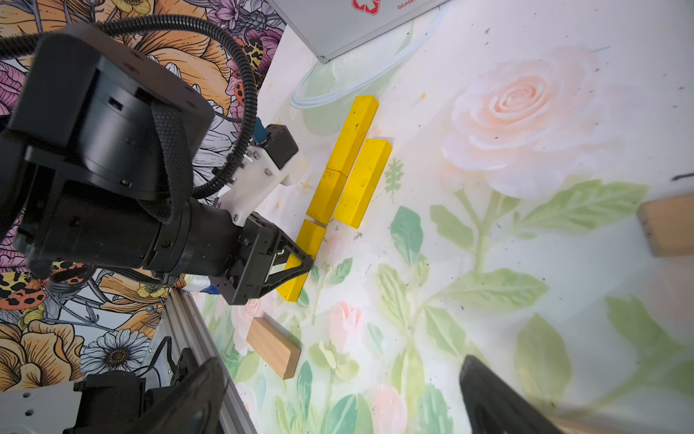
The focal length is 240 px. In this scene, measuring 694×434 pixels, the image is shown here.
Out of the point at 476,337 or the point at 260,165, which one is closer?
the point at 476,337

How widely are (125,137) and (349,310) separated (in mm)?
207

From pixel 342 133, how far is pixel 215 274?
203 millimetres

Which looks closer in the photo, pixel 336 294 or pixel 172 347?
pixel 336 294

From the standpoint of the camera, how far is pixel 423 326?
19.4 centimetres

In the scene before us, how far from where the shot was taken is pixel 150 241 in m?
0.172

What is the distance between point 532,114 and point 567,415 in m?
0.183

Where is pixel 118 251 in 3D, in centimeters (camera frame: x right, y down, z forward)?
(-14.6, 1.5, 16.0)

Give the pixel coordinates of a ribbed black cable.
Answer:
(250, 111)

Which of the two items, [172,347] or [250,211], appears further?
[172,347]

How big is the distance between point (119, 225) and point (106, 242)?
1.2 centimetres

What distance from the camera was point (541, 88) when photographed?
18.4 centimetres

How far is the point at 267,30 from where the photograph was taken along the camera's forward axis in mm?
593

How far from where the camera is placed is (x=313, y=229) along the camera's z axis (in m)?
0.287

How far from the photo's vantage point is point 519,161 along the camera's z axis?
0.180m

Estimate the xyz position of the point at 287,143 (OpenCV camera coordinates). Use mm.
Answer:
(-53, -76, 239)

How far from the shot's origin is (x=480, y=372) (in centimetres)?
8.2

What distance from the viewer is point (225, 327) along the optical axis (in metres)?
0.384
